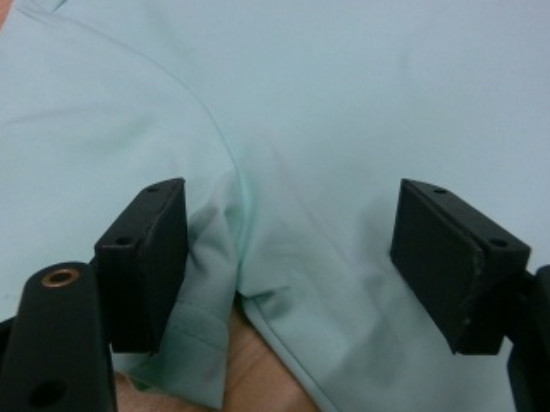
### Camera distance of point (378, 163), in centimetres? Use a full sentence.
The range from the camera to point (378, 163) is 10.9 cm.

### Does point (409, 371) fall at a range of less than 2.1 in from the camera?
no

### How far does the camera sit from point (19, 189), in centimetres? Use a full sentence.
From the lens, point (19, 189) is about 10.9 cm away.

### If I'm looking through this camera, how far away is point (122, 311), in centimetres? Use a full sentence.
From the viewpoint of this photo, point (122, 311) is 7.0 cm away.

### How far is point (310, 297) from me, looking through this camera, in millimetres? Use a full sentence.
Point (310, 297) has a depth from the camera of 93 mm.

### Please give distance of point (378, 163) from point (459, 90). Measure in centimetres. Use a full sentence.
The real-world distance between point (378, 163) and point (459, 90) is approximately 5.2 cm.

